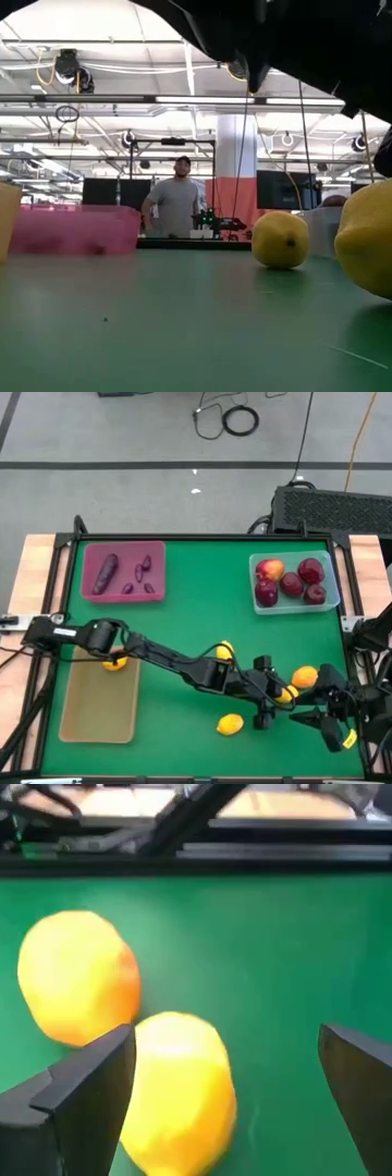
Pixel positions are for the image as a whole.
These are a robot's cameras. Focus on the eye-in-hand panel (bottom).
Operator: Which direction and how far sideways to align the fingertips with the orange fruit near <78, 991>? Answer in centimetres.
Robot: 6.0 to the left
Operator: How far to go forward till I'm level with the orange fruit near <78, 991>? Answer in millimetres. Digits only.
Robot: 44
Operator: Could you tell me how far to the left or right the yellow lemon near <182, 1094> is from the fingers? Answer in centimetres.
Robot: 1.4 to the left
